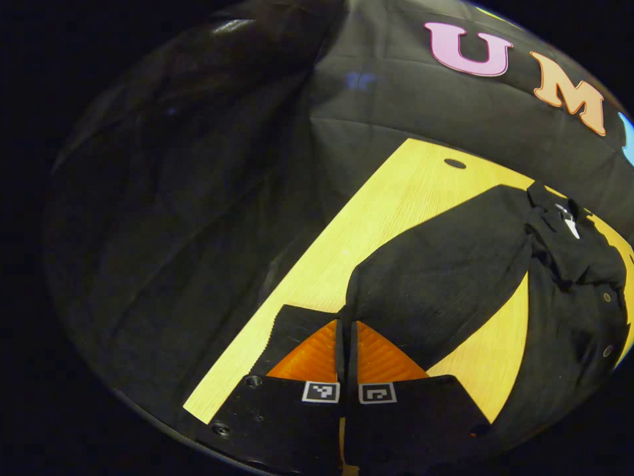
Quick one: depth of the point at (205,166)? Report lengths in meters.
0.387 m.

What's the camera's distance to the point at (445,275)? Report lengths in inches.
6.0 in.

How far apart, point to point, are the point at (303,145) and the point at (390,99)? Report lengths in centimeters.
36.6 cm.

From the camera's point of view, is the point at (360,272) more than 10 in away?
No.

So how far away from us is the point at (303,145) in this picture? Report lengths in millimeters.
701 mm.

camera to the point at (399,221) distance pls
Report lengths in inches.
8.3 in.

